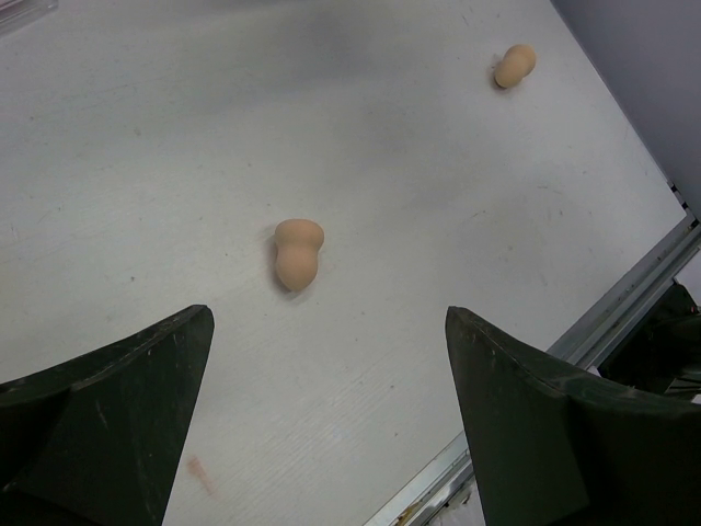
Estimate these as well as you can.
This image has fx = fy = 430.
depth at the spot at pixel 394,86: 45.2 cm
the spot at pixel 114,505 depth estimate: 9.0 cm
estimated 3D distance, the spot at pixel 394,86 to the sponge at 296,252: 23.8 cm
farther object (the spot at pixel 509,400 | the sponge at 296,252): the sponge at 296,252
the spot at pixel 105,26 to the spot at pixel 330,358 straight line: 32.7 cm
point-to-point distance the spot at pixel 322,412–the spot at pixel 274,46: 33.5 cm
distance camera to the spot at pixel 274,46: 40.7 cm
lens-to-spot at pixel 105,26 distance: 34.8 cm
